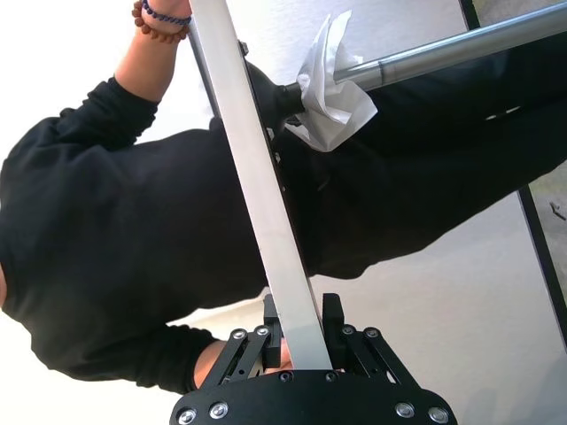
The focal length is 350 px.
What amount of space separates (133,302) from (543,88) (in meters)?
0.799

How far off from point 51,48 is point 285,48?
857mm

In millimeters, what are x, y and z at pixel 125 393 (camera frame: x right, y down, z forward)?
(-582, 671, 1302)

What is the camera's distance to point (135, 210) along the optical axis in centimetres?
59.5

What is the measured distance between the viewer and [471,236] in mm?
1250

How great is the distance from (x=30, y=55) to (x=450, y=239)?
167.6 centimetres

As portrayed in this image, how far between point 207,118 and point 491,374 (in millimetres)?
1401

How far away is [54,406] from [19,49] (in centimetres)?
133.7

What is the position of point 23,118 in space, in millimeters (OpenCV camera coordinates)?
(-941, -360, 1265)

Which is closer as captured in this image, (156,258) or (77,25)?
(156,258)

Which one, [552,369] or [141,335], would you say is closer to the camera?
[141,335]

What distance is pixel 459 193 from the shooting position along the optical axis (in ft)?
2.046

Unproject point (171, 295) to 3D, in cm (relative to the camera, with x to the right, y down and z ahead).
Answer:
(-19.2, 14.1, 61.7)

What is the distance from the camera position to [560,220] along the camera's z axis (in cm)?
117.6

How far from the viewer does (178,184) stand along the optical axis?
59.9 cm

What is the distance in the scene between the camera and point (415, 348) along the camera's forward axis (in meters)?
1.272

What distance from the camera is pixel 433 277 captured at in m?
1.261

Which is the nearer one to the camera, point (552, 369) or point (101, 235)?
point (101, 235)

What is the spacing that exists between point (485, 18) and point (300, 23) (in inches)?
25.40

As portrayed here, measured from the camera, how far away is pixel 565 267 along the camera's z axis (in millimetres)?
1228

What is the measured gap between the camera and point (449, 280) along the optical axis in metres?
1.260
